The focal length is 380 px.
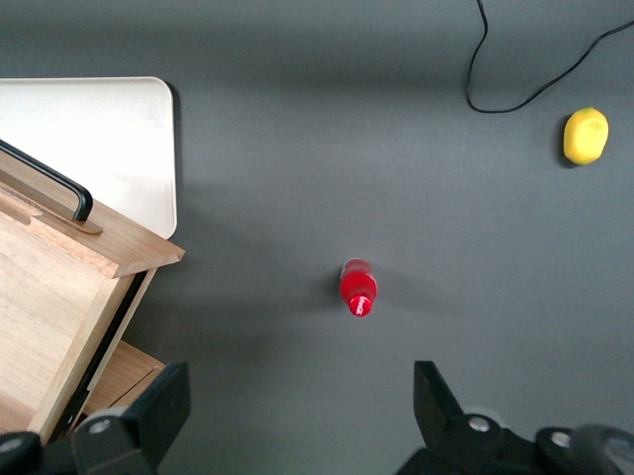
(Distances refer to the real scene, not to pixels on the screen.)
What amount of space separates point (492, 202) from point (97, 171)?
657mm

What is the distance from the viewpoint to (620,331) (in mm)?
625

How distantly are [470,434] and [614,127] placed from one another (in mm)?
688

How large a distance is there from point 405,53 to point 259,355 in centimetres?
55.3

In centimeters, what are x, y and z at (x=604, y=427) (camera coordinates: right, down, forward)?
(7.1, 4.8, 9.4)

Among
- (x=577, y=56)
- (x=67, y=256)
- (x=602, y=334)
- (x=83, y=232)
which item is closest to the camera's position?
(x=83, y=232)

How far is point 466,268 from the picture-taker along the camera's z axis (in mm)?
626

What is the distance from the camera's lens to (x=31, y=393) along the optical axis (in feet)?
1.514

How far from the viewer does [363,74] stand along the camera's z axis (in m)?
0.600

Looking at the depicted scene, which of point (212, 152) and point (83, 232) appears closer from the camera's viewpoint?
point (83, 232)

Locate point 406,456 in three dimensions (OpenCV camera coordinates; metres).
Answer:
(0.150, 0.388, 0.671)

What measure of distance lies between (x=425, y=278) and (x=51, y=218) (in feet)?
1.692

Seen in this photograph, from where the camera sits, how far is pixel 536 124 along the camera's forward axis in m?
0.595

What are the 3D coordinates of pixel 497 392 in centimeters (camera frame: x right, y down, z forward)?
(30.1, 26.5, 64.8)

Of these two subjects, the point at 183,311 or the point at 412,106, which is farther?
the point at 183,311

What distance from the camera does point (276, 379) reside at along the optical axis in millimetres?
666

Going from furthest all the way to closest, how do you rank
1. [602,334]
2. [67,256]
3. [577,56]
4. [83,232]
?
1. [602,334]
2. [577,56]
3. [67,256]
4. [83,232]

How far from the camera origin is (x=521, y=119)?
1.953ft

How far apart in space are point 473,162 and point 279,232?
331 mm

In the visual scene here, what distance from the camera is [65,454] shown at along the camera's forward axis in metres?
0.096

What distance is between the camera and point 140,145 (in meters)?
0.631

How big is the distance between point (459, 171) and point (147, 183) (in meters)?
0.513

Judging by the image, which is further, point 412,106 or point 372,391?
point 372,391
